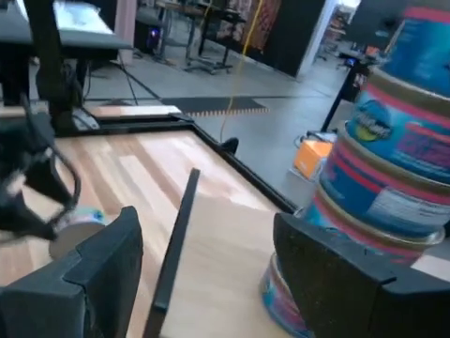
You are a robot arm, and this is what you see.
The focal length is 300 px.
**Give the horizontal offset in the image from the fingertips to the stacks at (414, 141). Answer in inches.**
4.5 in to the right

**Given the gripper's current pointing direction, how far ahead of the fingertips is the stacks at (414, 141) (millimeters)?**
about 62 mm

